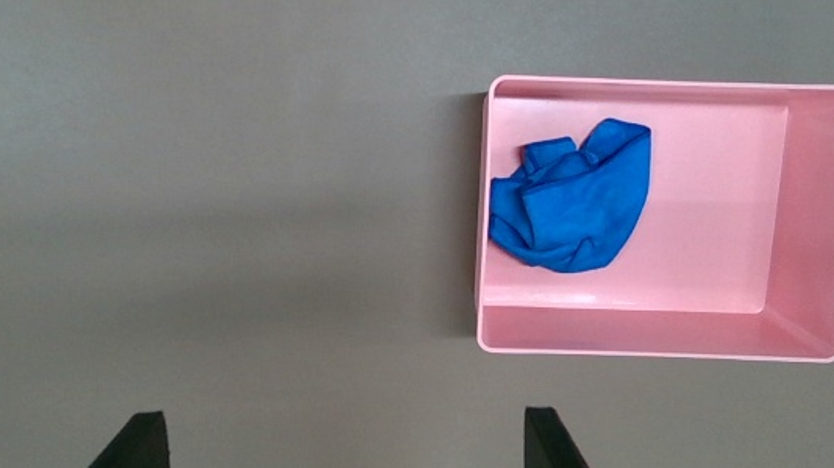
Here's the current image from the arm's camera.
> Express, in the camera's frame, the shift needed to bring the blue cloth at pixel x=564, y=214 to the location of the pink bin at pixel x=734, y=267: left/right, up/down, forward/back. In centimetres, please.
19.0 centimeters to the right, 5.6 centimeters down, 4.5 centimeters forward
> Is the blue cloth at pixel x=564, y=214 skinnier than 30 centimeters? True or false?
true
